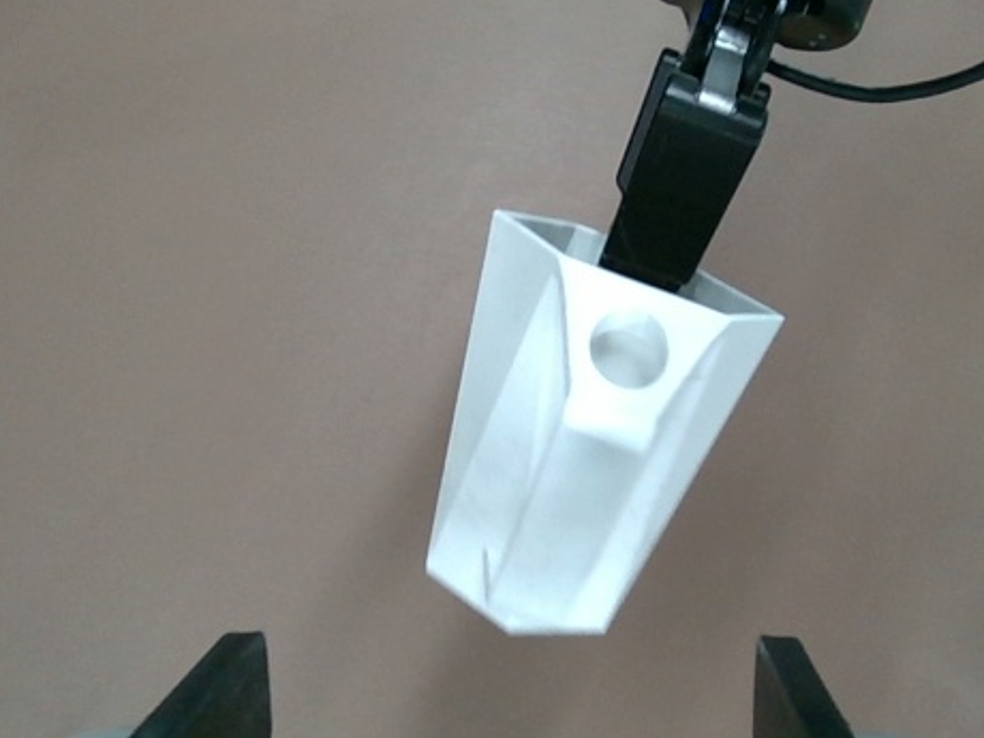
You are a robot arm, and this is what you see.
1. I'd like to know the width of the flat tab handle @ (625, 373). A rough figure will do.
The span of the flat tab handle @ (625, 373) from edge to edge is 4 in.
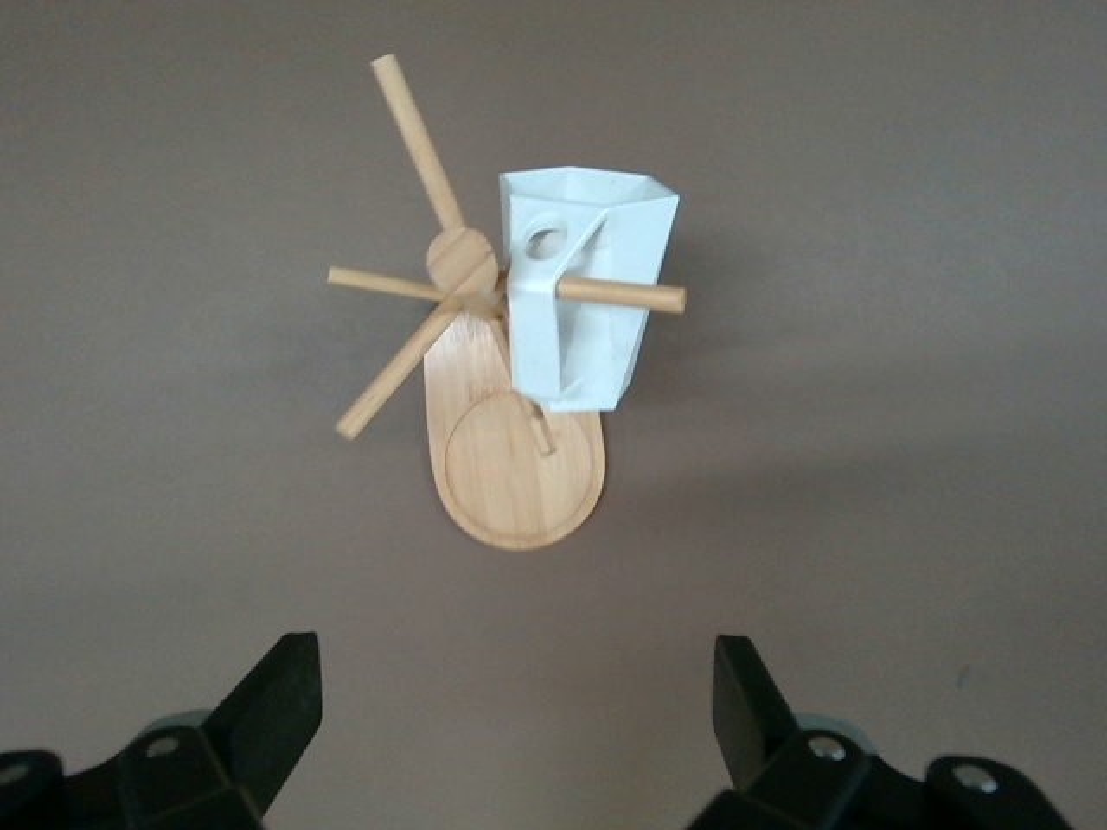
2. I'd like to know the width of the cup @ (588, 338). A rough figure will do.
The span of the cup @ (588, 338) from edge to edge is 2 in.
